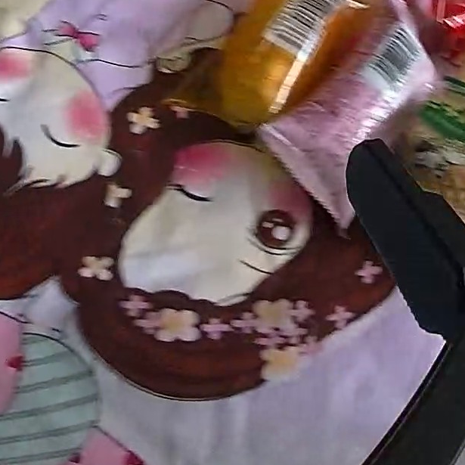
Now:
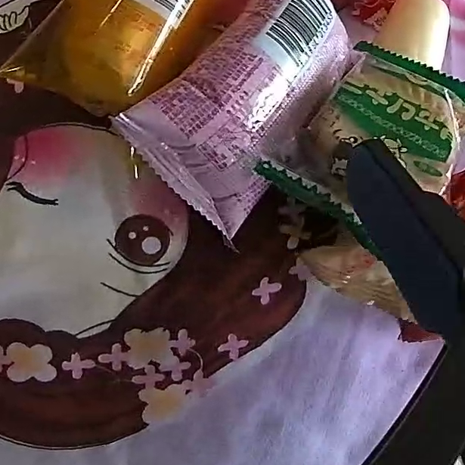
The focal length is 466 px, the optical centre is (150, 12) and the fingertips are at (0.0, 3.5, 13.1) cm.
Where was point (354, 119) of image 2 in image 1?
[432, 125]
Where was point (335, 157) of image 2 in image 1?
[418, 152]
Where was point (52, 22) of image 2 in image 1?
[208, 64]
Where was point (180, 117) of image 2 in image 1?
[308, 126]
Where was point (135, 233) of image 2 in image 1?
[269, 223]
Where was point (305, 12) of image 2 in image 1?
[399, 51]
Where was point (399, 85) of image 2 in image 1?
out of view
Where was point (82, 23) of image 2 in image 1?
[233, 62]
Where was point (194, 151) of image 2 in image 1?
[319, 153]
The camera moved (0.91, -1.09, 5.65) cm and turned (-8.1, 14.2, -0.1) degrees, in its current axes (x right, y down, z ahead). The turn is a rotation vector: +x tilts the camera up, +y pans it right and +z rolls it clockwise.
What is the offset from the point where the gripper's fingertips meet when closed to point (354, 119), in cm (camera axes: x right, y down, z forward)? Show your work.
In image 1: (432, 125)
Lens distortion: too large to triangulate
Depth ≈ 13.2 cm
Right of the camera ≈ 6.3 cm
Down from the camera ≈ 3.3 cm
Offset = (right, down, depth) - fingertips = (6.3, 3.3, 13.2) - (0.0, 3.5, 13.1) = (6.3, -0.2, 0.1) cm
Between the fingers? no
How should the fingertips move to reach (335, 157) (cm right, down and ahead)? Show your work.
In image 1: (418, 152)
Lens distortion: too large to triangulate
Depth ≈ 12.2 cm
Right of the camera ≈ 5.3 cm
Down from the camera ≈ 4.2 cm
Offset = (right, down, depth) - fingertips = (5.3, 4.2, 12.2) - (0.0, 3.5, 13.1) = (5.3, 0.7, -0.9) cm
Between the fingers? no
